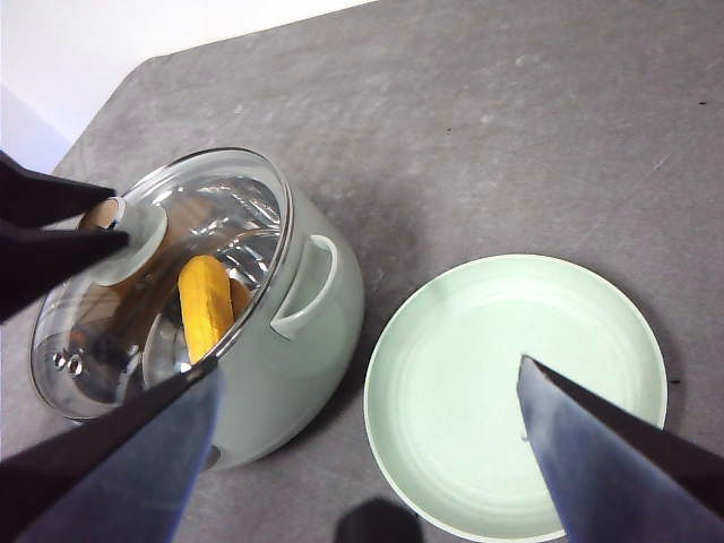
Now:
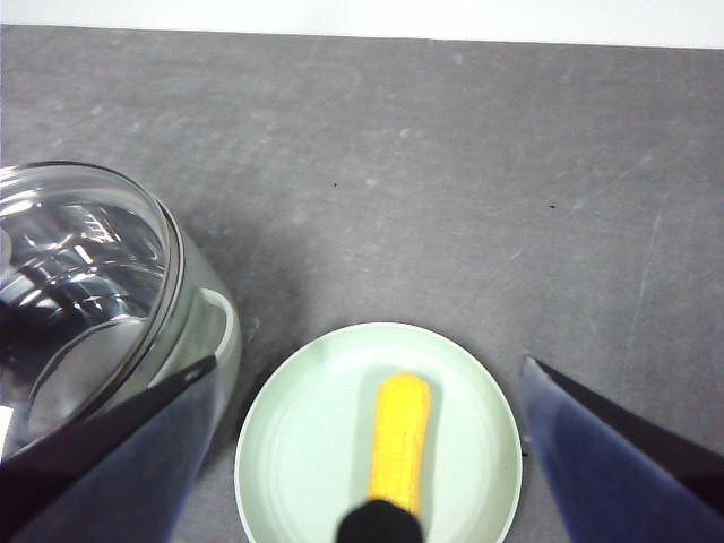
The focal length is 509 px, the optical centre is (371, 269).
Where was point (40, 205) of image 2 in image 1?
[185, 186]
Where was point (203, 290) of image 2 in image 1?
[312, 236]
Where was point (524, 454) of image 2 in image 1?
[673, 381]
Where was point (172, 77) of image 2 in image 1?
[296, 64]
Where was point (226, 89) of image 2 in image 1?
[343, 63]
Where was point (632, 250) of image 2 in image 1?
out of view
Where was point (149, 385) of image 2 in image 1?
[271, 321]
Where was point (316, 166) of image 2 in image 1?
[429, 116]
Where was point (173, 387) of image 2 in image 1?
on the gripper
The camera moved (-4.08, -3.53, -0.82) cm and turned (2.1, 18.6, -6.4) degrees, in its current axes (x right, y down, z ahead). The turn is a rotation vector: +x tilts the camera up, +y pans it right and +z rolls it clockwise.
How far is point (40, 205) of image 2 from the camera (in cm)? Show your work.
Same point in image 1: (185, 186)
Lens distortion: small
Without the rotation = (185, 186) rotated by (-2.1, -18.6, 6.4) degrees = (-21, 156)
Disparity in x = -21 − 40 = -61 px
Pixels from centre = -21 − 371 = -392 px
Depth = (focal length × move right − pixels from centre × move ahead) ÷ disparity = (509 × (-4.08) − (-392) × (-0.82)) ÷ (-61) = (-2076.72 − 321.44) ÷ (-61) = -2398.16 ÷ (-61) = 39.3 cm
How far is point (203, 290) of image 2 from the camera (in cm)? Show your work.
Same point in image 1: (312, 236)
Lens distortion: small
Without the rotation = (312, 236) rotated by (-2.1, -18.6, 6.4) degrees = (136, 236)
Disparity in x = 136 − 203 = -67 px
Pixels from centre = 136 − 371 = -235 px
Depth = (focal length × move right − pixels from centre × move ahead) ÷ disparity = (509 × (-4.08) − (-235) × (-0.82)) ÷ (-67) = (-2076.72 − 192.7) ÷ (-67) = -2269.42 ÷ (-67) = 33.9 cm
